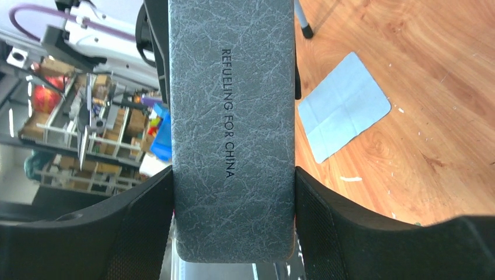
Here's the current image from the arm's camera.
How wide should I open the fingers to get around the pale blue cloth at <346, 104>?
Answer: 13.4 cm.
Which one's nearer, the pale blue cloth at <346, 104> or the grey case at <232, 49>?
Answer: The grey case.
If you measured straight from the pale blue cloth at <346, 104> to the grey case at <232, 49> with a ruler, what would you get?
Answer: 30.9 cm.
